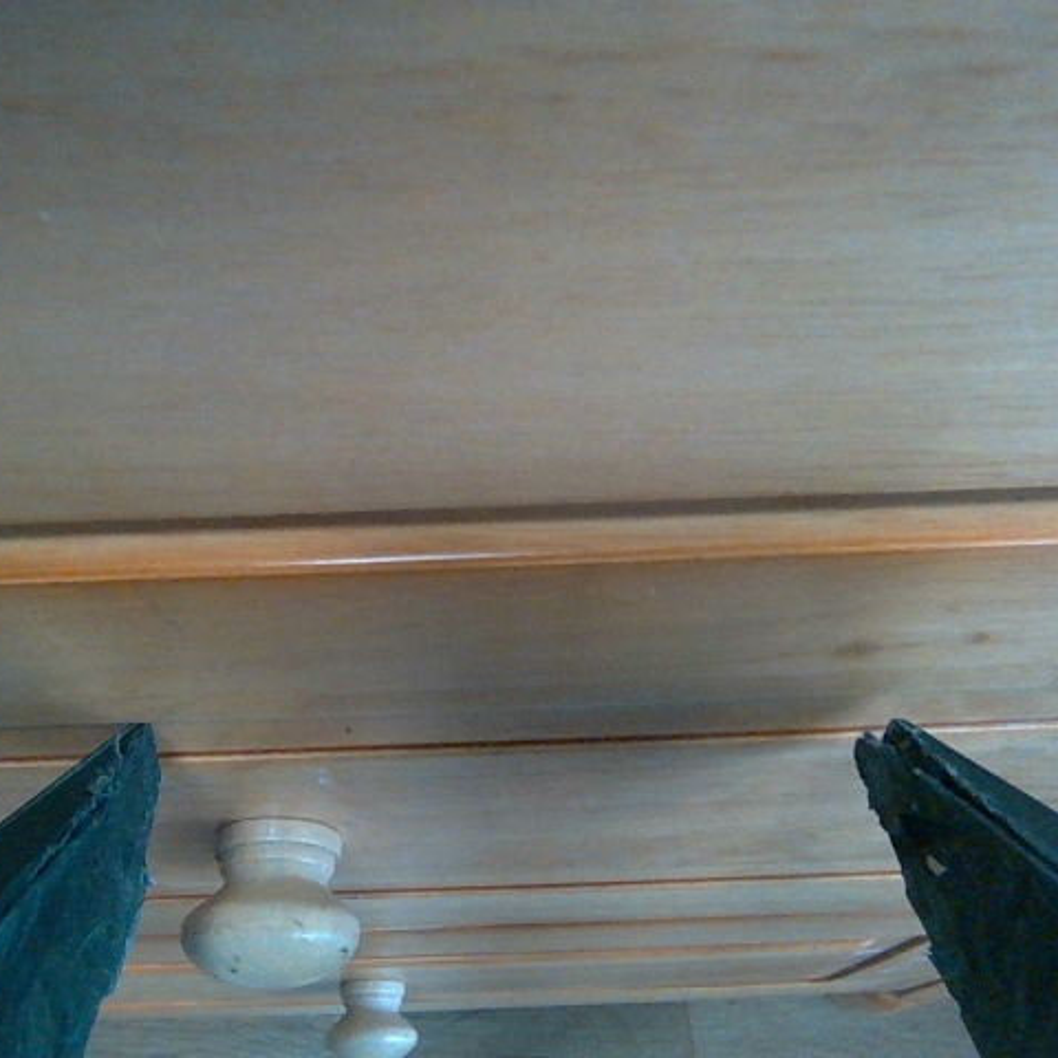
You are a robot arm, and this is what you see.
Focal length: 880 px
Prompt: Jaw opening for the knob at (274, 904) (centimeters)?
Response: Roughly 1.9 cm.

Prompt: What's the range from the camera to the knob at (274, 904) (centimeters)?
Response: Roughly 11.4 cm.

